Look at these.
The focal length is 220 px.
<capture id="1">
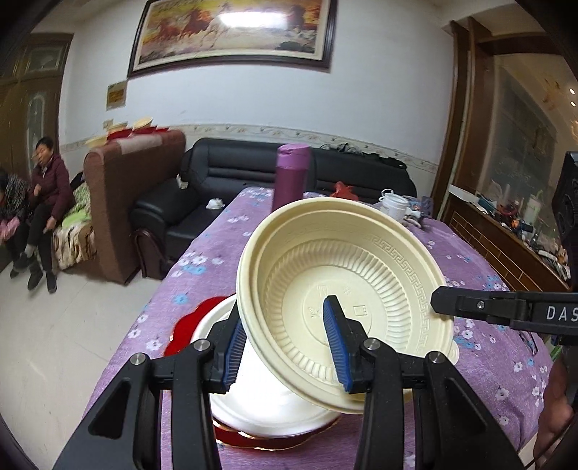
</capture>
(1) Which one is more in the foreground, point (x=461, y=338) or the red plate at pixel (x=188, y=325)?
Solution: the red plate at pixel (x=188, y=325)
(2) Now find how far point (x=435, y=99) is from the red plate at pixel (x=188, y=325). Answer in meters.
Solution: approximately 2.42 meters
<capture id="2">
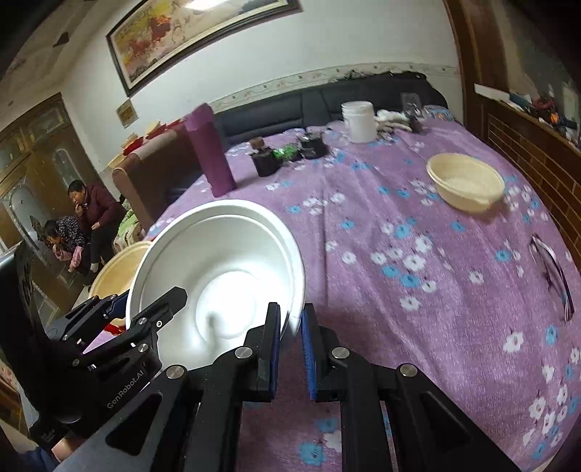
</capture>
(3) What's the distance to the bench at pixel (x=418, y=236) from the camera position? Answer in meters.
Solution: approximately 0.25 meters
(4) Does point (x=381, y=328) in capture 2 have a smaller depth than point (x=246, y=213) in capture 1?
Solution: yes
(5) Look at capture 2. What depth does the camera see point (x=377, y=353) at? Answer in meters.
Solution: approximately 0.18 meters
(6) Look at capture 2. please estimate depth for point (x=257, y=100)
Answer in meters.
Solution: approximately 1.53 meters
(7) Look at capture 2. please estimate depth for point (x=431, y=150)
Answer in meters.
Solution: approximately 0.42 meters
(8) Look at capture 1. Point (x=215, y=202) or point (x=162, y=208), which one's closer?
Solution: point (x=162, y=208)
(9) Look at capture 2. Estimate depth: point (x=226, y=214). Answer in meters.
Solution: approximately 0.18 meters
